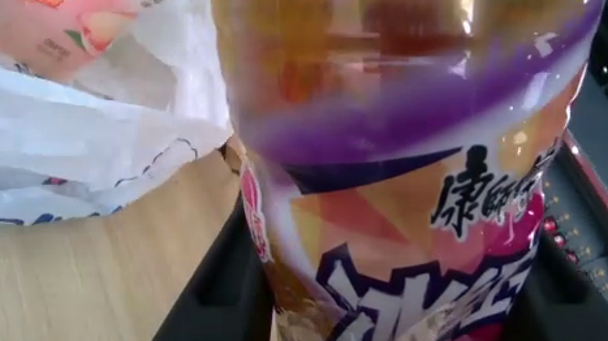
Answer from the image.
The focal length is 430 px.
The point at (x=455, y=333) appears at a camera distance of 7.7 cm.
The depth of the point at (x=552, y=296) is 7.7 cm.
From the lens, the point at (x=427, y=197) is about 6.1 cm away.
From the viewpoint of this photo, the point at (x=201, y=162) is 48.4 cm away.
From the viewpoint of this photo, the point at (x=306, y=311) is 8.1 cm away.
The distance between the lens and the point at (x=430, y=306) is 7.1 cm.
